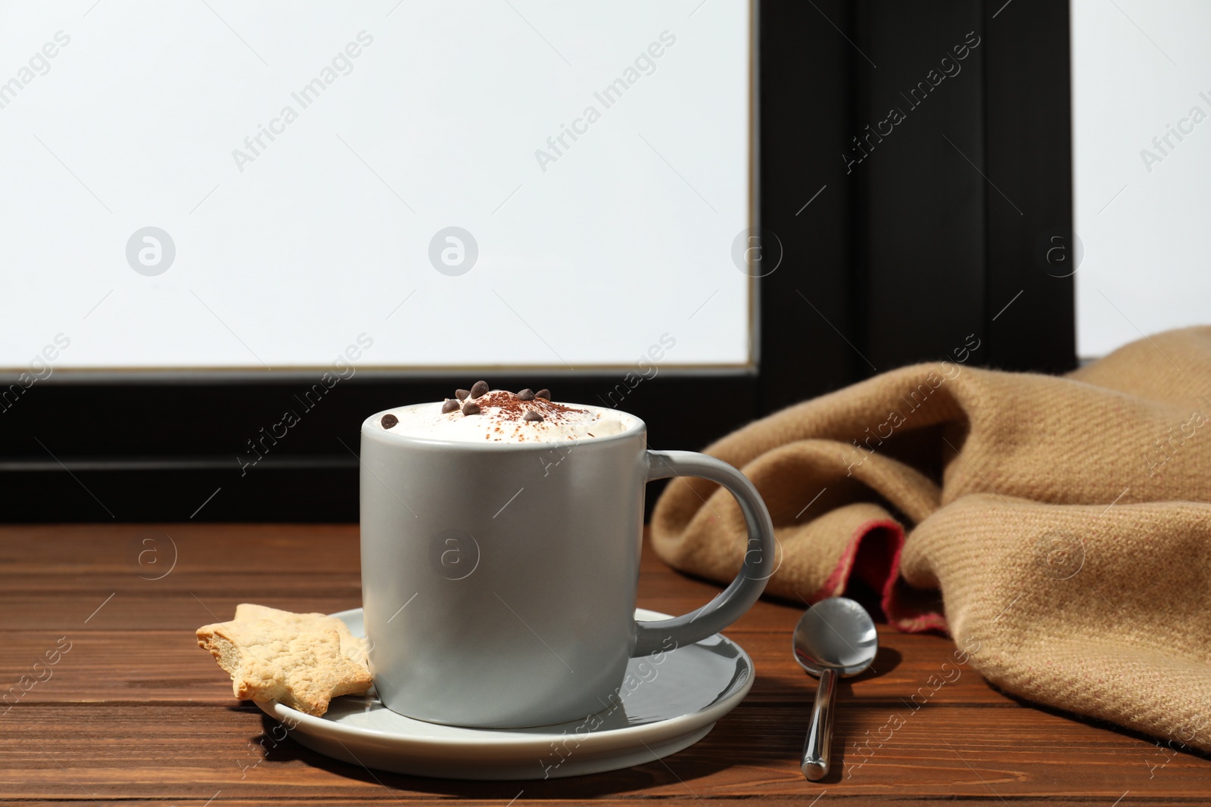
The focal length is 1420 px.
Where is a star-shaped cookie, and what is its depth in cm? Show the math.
Location: (284, 659)
Edges: (197, 635), (371, 683)
Apparent size = sqrt((371 - 197)**2 + (683 - 635)**2) = 180 px
Real size ~ 5.5 cm
Distance from the camera = focal length * real size / apparent size = 1420 * 5.5 / 180 = 43.4 cm
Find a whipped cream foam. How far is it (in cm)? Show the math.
Location: (504, 420)
Edges: (378, 420), (637, 420)
Apparent size = 637 - 378 = 259 px
Real size ~ 7.9 cm
Distance from the camera = focal length * real size / apparent size = 1420 * 7.9 / 259 = 43.3 cm
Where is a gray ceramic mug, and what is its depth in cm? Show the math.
Location: (524, 571)
Edges: (365, 593), (772, 535)
Apparent size = sqrt((772 - 365)**2 + (593 - 535)**2) = 411 px
Real size ~ 12.1 cm
Distance from the camera = focal length * real size / apparent size = 1420 * 12.1 / 411 = 41.8 cm
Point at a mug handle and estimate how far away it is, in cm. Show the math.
Location: (748, 571)
Edges: (699, 639), (728, 465)
Apparent size = sqrt((728 - 699)**2 + (639 - 465)**2) = 176 px
Real size ~ 5.6 cm
Distance from the camera = focal length * real size / apparent size = 1420 * 5.6 / 176 = 45.2 cm
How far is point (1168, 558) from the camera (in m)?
0.484
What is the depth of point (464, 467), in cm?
40.7
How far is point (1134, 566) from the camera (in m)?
0.484
